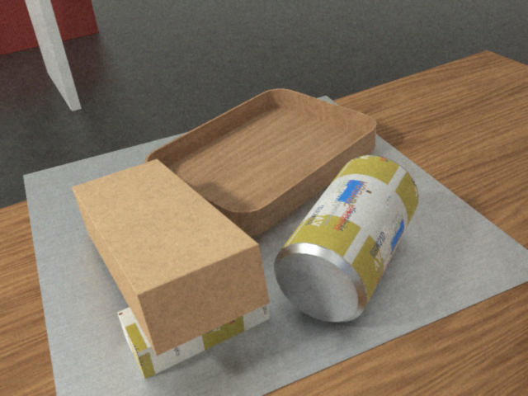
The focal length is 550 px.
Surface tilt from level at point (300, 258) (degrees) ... 90
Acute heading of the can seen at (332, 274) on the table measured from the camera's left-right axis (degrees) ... 61
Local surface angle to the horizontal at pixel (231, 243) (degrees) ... 11
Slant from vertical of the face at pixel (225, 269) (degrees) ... 11
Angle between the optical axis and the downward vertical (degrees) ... 54
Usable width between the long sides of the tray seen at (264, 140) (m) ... 0.140
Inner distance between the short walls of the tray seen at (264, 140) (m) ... 0.196
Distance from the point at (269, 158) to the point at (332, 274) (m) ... 0.224
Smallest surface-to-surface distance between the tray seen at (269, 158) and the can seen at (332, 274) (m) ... 0.033
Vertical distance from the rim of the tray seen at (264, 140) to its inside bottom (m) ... 0.023
